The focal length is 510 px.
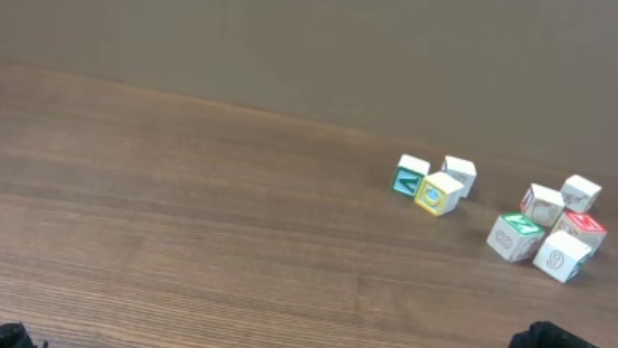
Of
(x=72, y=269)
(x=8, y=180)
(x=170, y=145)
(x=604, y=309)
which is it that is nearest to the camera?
(x=72, y=269)

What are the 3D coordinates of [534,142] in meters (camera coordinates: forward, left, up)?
(0.657, -0.287, 0.041)

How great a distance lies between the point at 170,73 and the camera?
0.604 metres

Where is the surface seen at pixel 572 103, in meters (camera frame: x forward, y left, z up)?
(0.632, -0.321, 0.087)

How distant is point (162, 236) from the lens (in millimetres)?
380

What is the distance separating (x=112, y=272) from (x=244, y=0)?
1.152 feet

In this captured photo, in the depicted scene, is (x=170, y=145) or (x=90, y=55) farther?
(x=90, y=55)

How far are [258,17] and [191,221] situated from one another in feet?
0.908

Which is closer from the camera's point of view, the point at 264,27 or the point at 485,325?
the point at 485,325

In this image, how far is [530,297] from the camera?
41.9cm

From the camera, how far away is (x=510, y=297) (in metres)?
0.413

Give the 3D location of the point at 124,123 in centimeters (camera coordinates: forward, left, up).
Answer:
(52.2, 19.5, 5.3)

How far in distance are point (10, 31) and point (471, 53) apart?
21.47 inches

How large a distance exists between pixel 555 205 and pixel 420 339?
24.8 cm

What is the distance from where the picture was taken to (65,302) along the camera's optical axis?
0.306 meters

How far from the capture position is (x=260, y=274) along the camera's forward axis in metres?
0.369

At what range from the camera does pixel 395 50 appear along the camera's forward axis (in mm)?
595

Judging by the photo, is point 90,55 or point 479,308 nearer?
point 479,308

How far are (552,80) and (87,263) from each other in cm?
55.1

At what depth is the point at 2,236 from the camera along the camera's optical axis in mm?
341

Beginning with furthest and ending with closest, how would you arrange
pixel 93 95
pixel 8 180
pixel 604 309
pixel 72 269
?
pixel 93 95, pixel 604 309, pixel 8 180, pixel 72 269

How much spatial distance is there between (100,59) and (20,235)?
0.312m

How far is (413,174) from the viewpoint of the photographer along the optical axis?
50.9 cm
